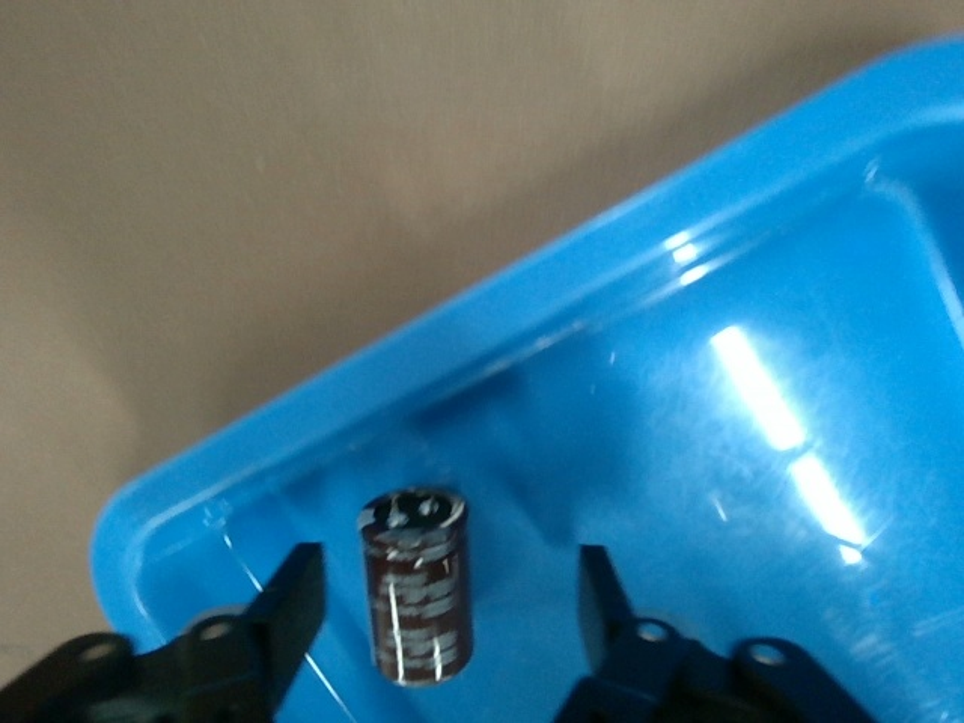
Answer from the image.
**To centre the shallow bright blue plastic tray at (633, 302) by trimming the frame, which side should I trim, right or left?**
Left.

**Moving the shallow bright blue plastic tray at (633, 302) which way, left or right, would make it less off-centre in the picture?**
Left.

